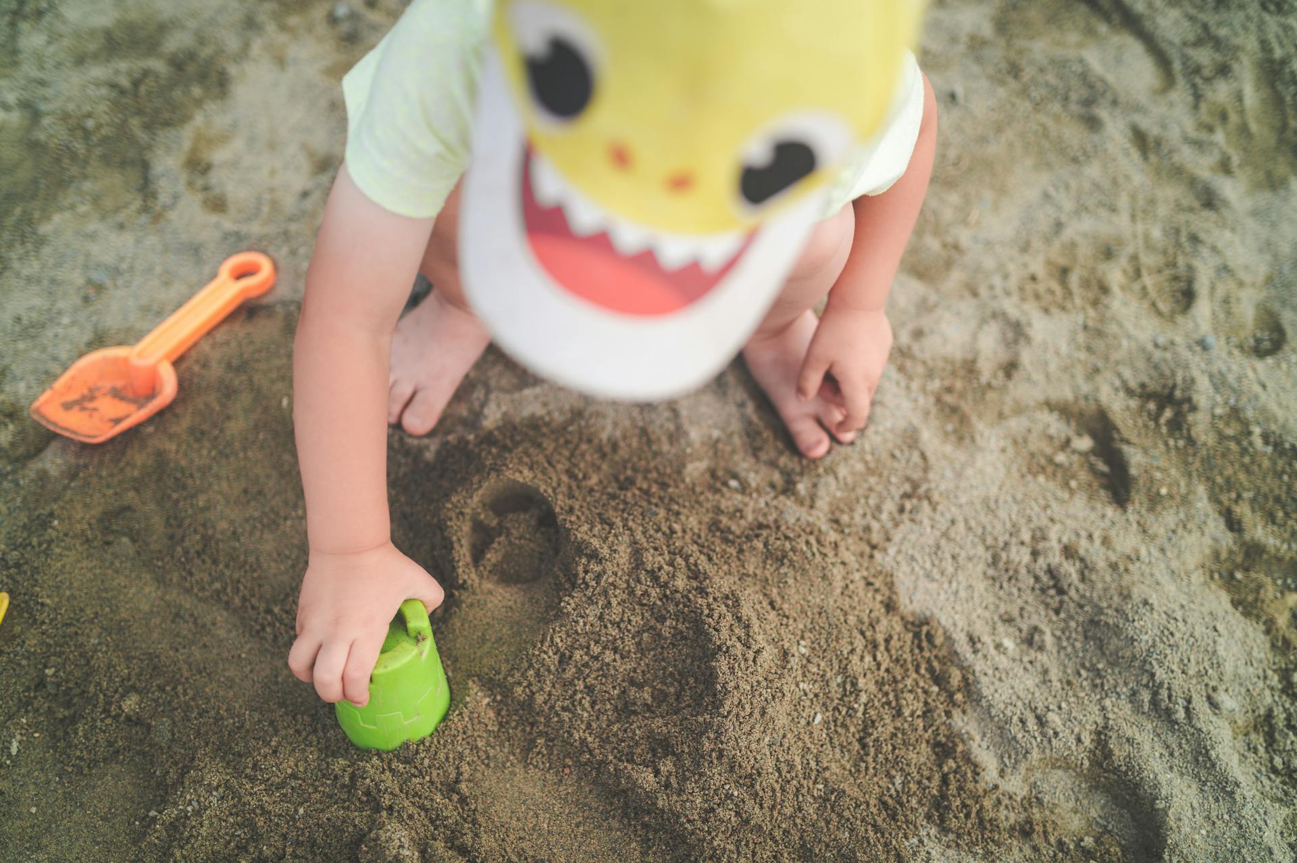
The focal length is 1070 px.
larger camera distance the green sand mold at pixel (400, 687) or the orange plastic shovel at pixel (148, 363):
orange plastic shovel
